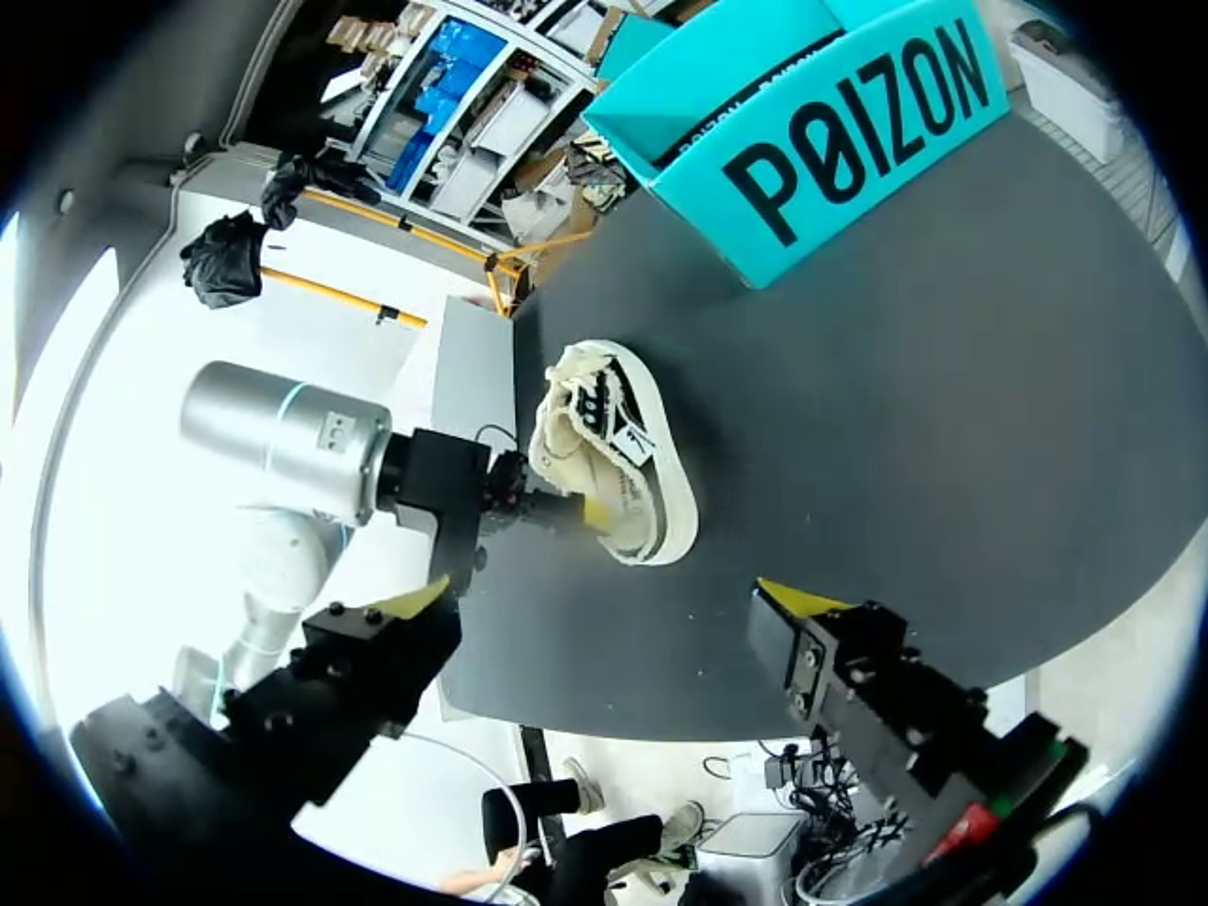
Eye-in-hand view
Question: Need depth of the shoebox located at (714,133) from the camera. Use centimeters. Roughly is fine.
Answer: About 19 cm from the camera.

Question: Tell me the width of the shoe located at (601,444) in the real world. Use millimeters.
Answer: I'd say 115 mm.

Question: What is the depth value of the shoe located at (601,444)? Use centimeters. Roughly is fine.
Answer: That's 32 cm.

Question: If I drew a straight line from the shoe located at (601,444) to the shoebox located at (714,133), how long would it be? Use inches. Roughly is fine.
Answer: Straight line: 10 in.

